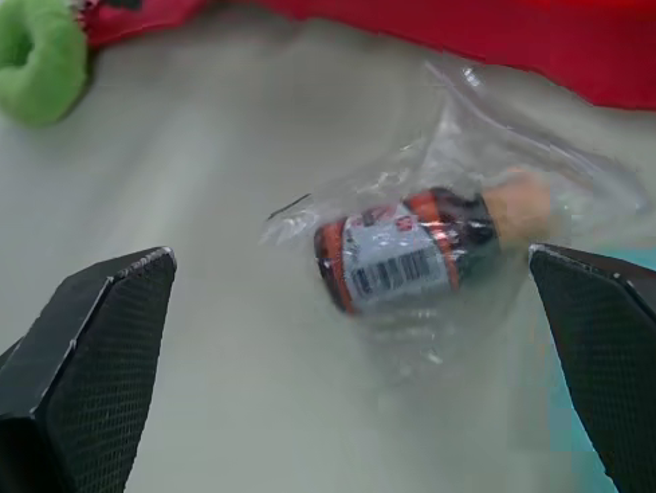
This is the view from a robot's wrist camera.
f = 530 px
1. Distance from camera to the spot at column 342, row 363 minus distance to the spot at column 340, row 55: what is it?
-4.0 centimeters.
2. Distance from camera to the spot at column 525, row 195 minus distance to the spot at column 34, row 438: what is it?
9.8 centimeters.
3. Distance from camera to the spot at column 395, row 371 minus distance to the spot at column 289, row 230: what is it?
-2.4 centimeters.
